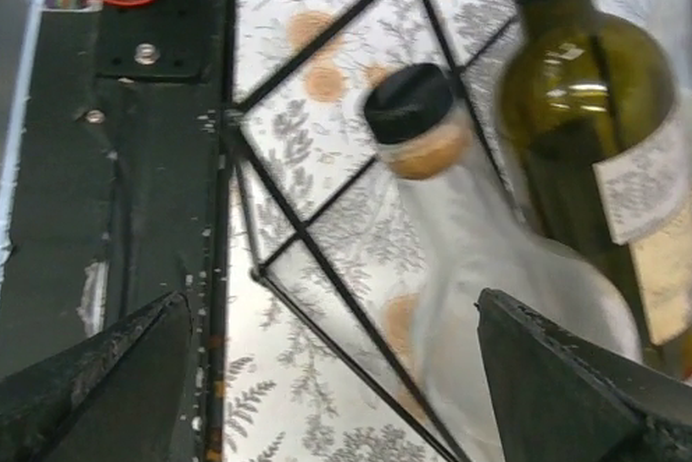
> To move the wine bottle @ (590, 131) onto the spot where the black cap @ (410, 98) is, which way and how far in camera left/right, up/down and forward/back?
left by 7.6 cm, up by 0.0 cm, back by 5.6 cm
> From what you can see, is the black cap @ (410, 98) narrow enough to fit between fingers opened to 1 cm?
no
